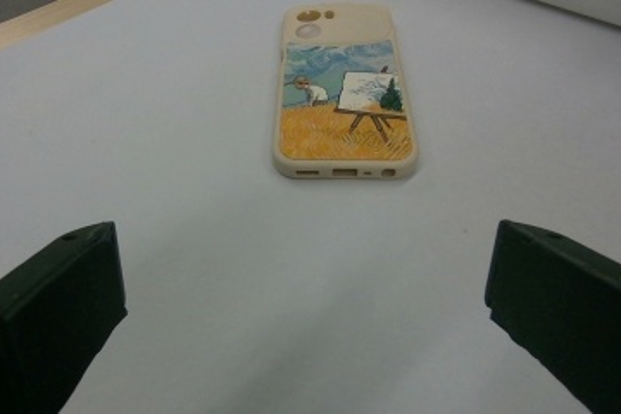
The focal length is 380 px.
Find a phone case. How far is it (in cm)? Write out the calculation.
Position in the image: (344, 128)
Opposite edges: (279, 89), (405, 92)
Size in the image = √((405 - 279)² + (92 - 89)²) = 126 px
Actual size ≈ 7.8 cm
Depth = focal length · actual size / size in the image = 380 · 7.8 / 126 = 23.5 cm
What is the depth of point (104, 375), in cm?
15.5
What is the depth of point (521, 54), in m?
0.264
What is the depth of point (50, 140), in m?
0.239
